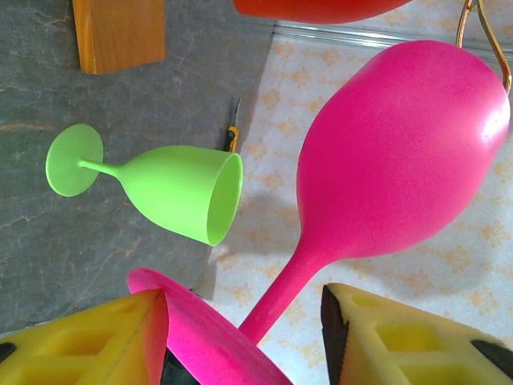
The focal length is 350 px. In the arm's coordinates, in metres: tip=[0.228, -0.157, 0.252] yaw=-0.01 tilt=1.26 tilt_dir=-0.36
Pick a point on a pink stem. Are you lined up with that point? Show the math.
Pink stem: at (283, 292)
Where the gripper would land if lowered vertically: left of the picture
Error right in the picture ≈ 0.015 m
Error up in the picture ≈ -0.020 m
Picture right, in the arm's axes = (cos(yaw), sin(yaw)) = (cos(-0.01), sin(-0.01)) = (1.000, -0.010)
Picture up, in the arm's axes = (-sin(yaw), cos(yaw)) = (0.010, 1.000)
Move = error right × picture right + error up × picture up = 0.015 × (1.000, -0.010) + (-0.020) × (0.010, 1.000) = (0.015, -0.020) m
Goal = tip + move = (0.228, -0.157) + (0.015, -0.020) = (0.243, -0.177) m
Distance to move = √(0.015² + (-0.020)²) = 0.025 m
Lined up (within 0.02 m)? 0.025 ≥ 0.02, so no
